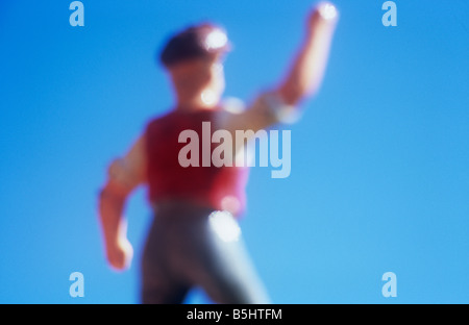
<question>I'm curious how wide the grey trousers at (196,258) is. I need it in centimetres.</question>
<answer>About 1.1cm across.</answer>
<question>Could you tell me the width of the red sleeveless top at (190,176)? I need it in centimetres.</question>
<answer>Best guess: 1.2cm.</answer>
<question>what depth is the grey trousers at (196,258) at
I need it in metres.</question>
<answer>About 0.095m from the camera.</answer>
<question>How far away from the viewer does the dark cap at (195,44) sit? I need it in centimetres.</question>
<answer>10.2cm.</answer>
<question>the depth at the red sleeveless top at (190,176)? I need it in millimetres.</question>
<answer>Approximately 98mm.</answer>
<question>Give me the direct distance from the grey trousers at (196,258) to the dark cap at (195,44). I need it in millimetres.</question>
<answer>Just about 25mm.</answer>
